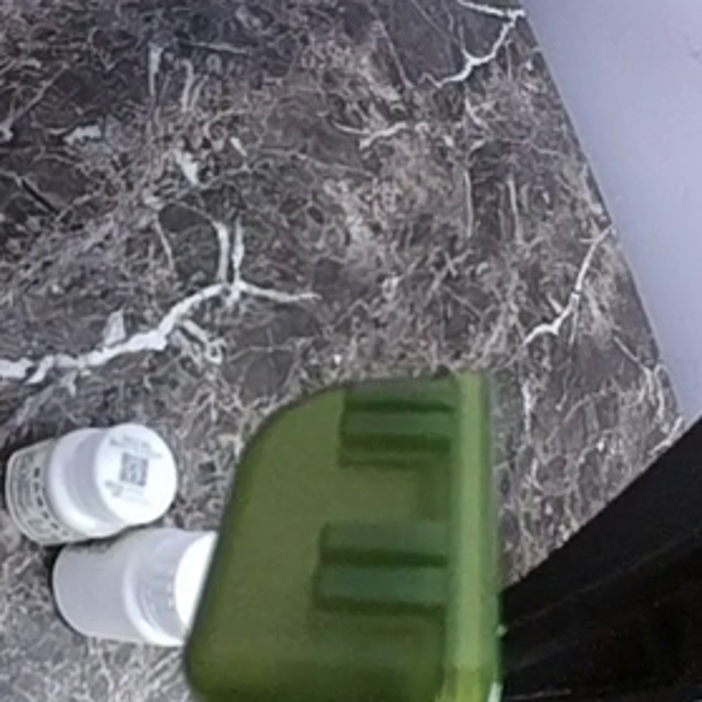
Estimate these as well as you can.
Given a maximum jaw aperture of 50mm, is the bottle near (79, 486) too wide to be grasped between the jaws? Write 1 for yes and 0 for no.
0
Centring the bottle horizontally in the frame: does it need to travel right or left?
right
